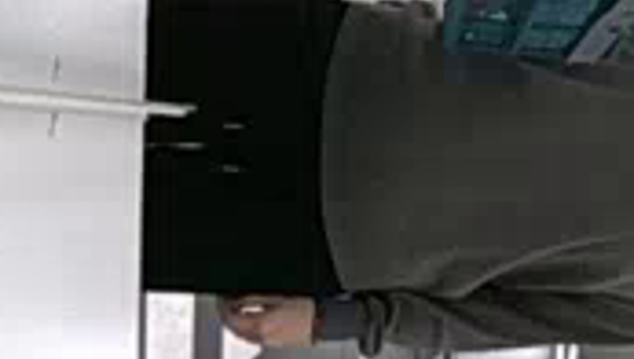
Of pixel (441, 331) and pixel (133, 276), the more remote from the camera is pixel (441, 331).
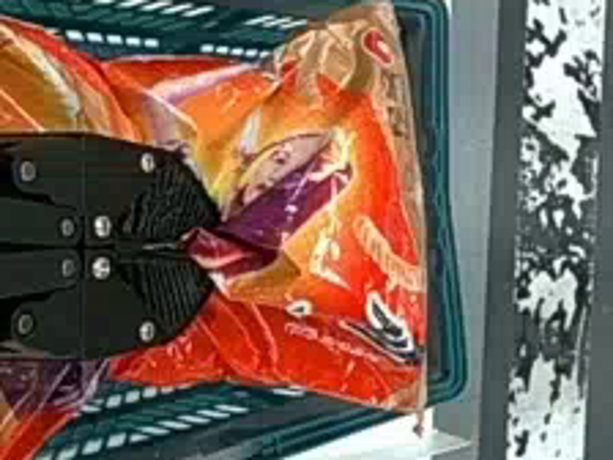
Of pixel (611, 108) and pixel (510, 61), the more remote from the camera is pixel (611, 108).
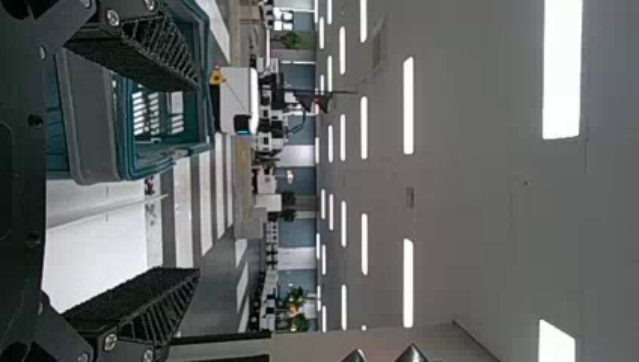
Of pixel (64, 281) and pixel (335, 210), the more remote from the camera is pixel (335, 210).
